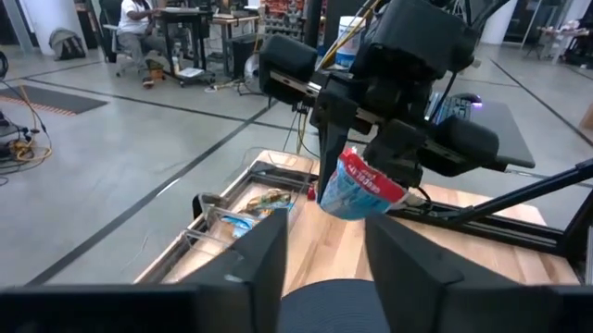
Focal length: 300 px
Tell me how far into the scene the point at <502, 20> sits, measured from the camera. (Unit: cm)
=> Somewhere near 598.2 centimetres.
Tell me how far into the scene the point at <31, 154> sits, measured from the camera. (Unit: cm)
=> Somewhere near 254.2 centimetres.
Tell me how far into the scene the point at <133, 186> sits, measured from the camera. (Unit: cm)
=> Somewhere near 224.5 centimetres.
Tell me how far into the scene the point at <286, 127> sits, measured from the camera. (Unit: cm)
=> Somewhere near 331.7 centimetres.
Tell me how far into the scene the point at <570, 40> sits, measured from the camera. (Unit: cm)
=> Somewhere near 538.7 centimetres.
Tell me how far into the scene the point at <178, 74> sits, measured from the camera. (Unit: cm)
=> Somewhere near 438.1 centimetres.
